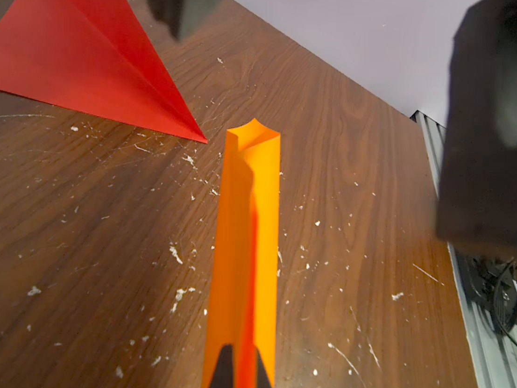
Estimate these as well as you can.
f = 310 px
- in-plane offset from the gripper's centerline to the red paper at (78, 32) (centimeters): left: 15.3, then up: 6.3
